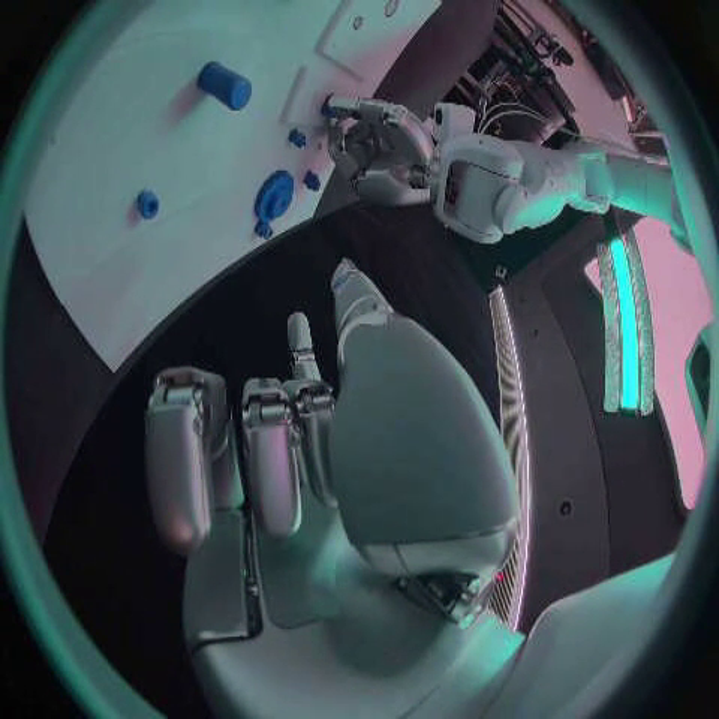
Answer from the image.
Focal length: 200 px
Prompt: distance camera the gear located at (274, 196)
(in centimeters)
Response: 21.2 centimeters from the camera.

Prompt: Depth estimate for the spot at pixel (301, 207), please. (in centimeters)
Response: Around 31.9 centimeters.

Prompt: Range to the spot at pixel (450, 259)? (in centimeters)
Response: It's about 176.7 centimeters away.

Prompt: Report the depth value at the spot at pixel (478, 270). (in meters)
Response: The spot at pixel (478, 270) sits about 2.121 meters away.

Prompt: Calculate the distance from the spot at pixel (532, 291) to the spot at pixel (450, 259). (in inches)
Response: Looks like 39.5 inches.

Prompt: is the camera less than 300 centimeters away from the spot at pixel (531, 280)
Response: yes

